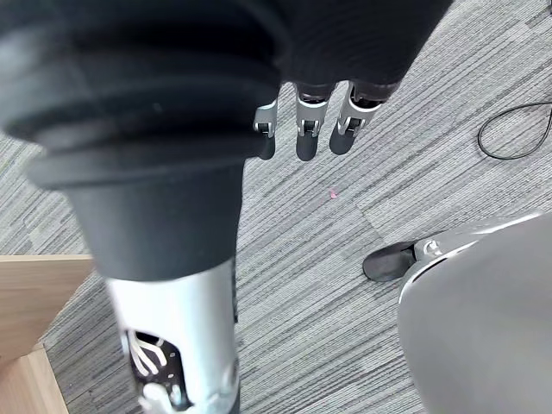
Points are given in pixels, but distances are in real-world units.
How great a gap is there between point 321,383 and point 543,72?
81.2 cm

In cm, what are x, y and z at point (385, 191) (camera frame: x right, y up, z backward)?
(25.8, 5.2, -57.7)

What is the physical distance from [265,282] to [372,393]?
32.7 cm

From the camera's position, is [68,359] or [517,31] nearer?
[517,31]

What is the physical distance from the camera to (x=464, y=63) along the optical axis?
55.7 cm

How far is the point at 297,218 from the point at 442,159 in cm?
33.5

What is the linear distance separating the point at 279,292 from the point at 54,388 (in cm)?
81.0

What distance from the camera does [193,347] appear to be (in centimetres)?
5.7

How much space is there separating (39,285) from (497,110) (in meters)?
1.120

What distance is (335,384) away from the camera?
1.873ft

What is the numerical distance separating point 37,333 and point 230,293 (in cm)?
104.0

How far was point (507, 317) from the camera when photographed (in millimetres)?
166

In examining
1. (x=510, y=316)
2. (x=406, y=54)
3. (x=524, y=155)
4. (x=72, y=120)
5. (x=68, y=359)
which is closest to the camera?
(x=72, y=120)

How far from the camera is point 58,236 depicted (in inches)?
33.53

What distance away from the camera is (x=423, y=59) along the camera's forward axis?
58.0 cm

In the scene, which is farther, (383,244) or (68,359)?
(68,359)

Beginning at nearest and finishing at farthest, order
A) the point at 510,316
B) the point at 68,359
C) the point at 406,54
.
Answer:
1. the point at 406,54
2. the point at 510,316
3. the point at 68,359

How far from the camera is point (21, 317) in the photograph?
2.137 ft

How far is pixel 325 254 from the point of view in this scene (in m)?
0.601

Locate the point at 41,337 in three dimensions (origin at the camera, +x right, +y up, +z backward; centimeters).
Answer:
(-74.2, -39.9, -82.4)

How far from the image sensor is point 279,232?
2.088ft

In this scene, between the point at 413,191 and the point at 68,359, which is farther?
the point at 68,359

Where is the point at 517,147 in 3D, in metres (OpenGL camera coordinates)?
(0.503, 0.136, -0.520)
